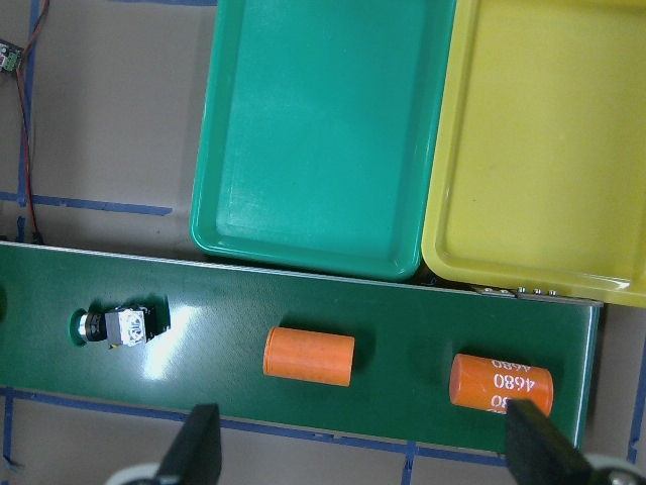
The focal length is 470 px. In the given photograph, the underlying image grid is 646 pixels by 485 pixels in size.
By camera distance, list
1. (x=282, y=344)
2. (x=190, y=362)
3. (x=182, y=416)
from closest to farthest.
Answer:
(x=282, y=344) → (x=190, y=362) → (x=182, y=416)

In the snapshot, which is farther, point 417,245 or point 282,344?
point 417,245

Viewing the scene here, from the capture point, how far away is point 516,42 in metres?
0.500

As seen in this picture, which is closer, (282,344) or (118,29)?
(282,344)

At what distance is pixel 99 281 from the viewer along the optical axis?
0.474 meters

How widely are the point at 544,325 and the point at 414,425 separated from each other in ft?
0.514

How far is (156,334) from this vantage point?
47.3cm

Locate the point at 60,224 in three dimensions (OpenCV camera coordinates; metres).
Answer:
(-0.314, -0.021, 0.555)

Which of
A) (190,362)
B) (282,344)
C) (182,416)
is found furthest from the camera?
(182,416)

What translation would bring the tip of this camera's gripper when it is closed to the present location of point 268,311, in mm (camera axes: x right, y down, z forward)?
(-67, 11, 303)

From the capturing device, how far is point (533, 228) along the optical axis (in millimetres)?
507

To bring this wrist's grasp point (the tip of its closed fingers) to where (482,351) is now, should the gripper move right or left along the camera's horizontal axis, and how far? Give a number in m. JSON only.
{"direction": "right", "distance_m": 0.139}

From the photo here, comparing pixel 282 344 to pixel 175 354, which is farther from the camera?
pixel 175 354

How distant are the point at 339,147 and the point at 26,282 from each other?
1.169 feet

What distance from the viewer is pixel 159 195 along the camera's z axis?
54.3 cm

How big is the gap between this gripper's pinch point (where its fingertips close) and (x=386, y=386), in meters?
0.312

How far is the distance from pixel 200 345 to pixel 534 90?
439 mm

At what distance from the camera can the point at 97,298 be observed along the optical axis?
0.475 metres

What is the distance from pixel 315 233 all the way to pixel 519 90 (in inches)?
10.55

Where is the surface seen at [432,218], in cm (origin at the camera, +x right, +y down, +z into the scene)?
(11.2, -2.5, 48.8)

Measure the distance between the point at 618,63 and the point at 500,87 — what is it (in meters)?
0.124

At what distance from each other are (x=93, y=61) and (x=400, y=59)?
35.1 cm

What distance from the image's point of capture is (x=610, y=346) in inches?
19.98

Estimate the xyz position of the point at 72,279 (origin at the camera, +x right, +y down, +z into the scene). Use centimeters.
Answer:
(-25.7, 3.7, 47.6)

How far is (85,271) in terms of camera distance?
0.475 m

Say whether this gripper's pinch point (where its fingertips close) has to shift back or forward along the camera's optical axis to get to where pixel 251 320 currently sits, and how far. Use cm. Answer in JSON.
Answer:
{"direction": "forward", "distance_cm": 30.5}

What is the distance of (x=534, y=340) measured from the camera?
0.444 meters
